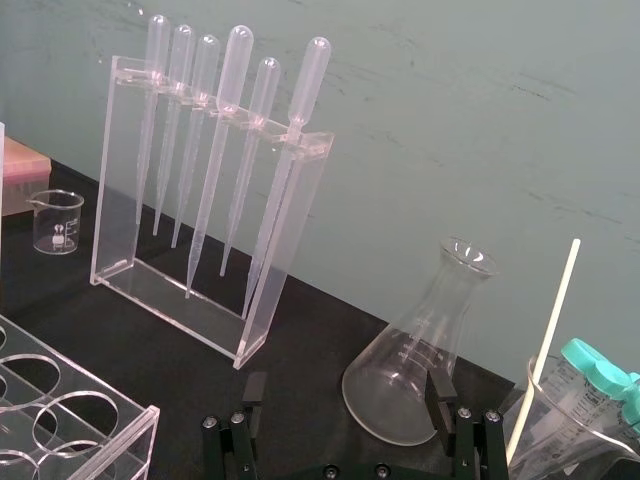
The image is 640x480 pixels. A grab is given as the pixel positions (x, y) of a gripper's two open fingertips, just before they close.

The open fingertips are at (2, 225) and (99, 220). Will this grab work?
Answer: Yes

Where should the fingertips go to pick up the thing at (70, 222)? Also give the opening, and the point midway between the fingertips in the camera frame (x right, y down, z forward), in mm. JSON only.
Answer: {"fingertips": [[14, 226], [95, 228]], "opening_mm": 63, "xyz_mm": [-249, -18, 364]}

